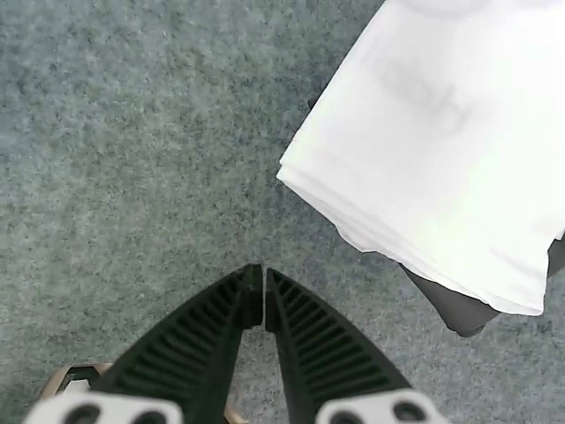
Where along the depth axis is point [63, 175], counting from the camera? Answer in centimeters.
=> Looks like 22.5 centimeters.
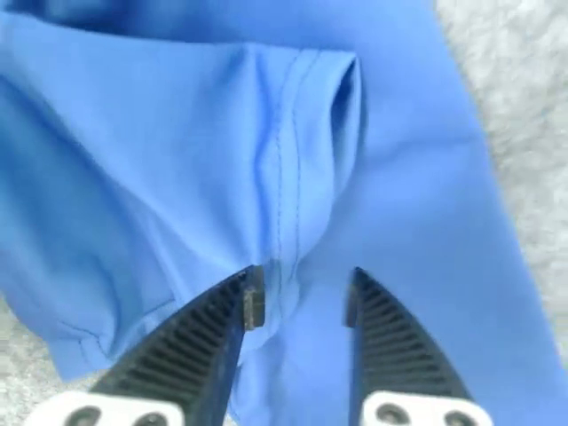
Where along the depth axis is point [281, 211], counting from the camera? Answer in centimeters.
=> Looks like 13.3 centimeters.
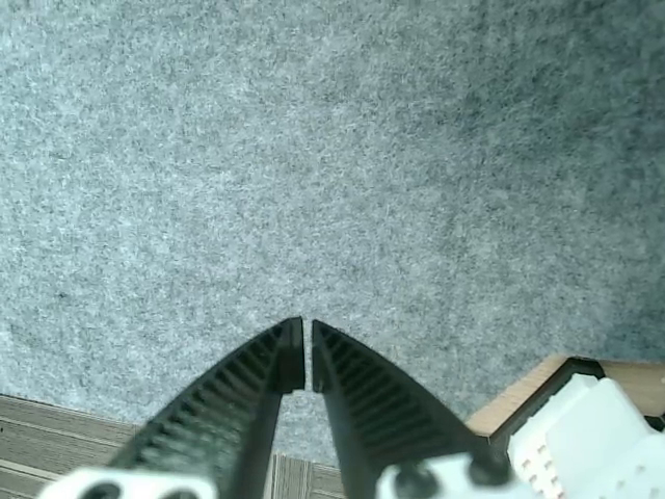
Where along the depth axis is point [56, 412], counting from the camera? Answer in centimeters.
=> Looks like 128.3 centimeters.
